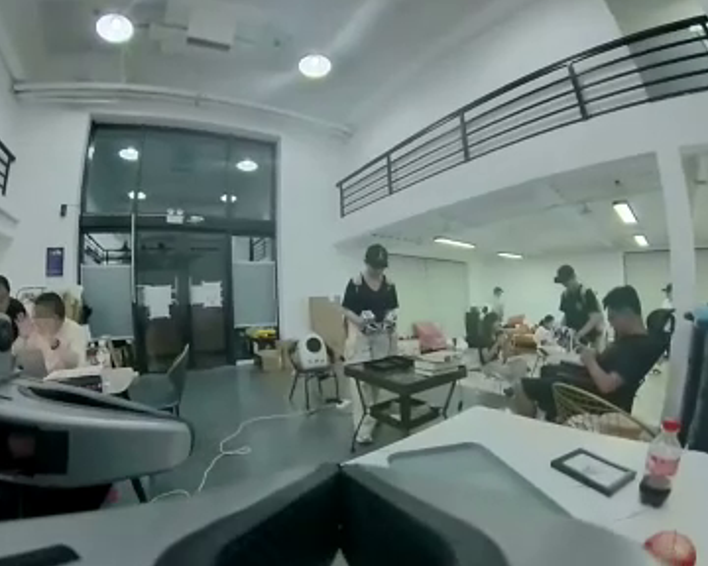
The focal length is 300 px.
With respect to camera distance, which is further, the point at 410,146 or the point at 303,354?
the point at 410,146

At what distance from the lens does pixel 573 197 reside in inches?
132.03

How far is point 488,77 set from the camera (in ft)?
11.28

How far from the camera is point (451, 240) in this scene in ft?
19.55

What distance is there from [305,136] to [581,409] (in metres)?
6.73

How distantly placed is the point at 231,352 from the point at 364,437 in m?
4.08

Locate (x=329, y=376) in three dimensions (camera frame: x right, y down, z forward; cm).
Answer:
(-31.1, 119.3, 367.2)

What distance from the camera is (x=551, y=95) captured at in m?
2.74

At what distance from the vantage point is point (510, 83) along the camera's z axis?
3.11 metres

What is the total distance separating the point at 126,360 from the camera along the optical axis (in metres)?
4.36

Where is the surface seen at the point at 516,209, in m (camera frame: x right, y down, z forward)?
(2.298, -1.089, 3.996)

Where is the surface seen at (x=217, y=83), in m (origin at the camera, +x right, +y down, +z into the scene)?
(-2.461, -3.790, 4.820)

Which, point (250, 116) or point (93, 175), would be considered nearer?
point (93, 175)

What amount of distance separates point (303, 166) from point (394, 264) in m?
3.00

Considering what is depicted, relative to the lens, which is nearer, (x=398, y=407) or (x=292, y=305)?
(x=398, y=407)

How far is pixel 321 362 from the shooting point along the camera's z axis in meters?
3.14

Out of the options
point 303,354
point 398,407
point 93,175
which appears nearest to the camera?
point 398,407

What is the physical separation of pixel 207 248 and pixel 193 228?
459mm

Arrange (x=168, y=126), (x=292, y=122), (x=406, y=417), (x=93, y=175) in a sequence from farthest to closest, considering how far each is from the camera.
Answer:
(x=292, y=122) > (x=168, y=126) > (x=93, y=175) > (x=406, y=417)

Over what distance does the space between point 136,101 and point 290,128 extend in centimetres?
313.3

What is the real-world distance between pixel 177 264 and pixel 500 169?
5.32 meters

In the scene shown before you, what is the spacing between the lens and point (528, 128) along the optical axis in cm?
303.2

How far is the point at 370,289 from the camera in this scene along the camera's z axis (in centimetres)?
252.8
